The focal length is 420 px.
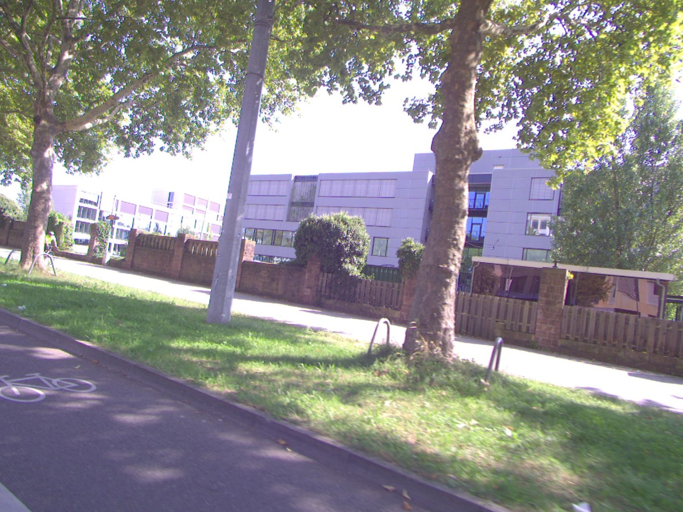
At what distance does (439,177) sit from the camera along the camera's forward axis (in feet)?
22.1

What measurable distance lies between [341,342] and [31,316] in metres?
5.92

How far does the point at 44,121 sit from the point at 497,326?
16542mm

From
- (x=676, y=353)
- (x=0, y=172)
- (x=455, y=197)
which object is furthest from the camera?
(x=0, y=172)

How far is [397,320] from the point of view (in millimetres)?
15997

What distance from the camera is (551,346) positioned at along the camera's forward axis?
13.1 metres

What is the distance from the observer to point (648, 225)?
2084 centimetres

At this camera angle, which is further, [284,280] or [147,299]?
[284,280]

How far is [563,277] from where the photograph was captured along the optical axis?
13.2m

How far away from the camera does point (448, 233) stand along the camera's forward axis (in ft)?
21.6

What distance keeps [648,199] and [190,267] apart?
23780mm

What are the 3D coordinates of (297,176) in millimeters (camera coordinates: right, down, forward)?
(-6875, -11919, 65499)

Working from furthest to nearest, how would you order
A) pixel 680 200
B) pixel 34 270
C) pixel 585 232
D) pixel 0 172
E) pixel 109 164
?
pixel 0 172, pixel 109 164, pixel 585 232, pixel 680 200, pixel 34 270

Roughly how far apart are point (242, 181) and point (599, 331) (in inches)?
435

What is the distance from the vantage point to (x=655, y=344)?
11.9 meters

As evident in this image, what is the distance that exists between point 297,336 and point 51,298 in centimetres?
540

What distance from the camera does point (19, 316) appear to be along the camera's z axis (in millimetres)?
6719

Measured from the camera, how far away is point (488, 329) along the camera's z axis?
46.8ft

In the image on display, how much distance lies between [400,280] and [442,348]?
43.0 ft

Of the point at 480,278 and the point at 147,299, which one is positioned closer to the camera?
the point at 147,299

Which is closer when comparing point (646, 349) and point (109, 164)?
point (646, 349)

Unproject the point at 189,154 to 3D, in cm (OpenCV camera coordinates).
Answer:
(-806, -518, 2240)

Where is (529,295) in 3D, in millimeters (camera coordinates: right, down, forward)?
(6629, 1330, 14900)
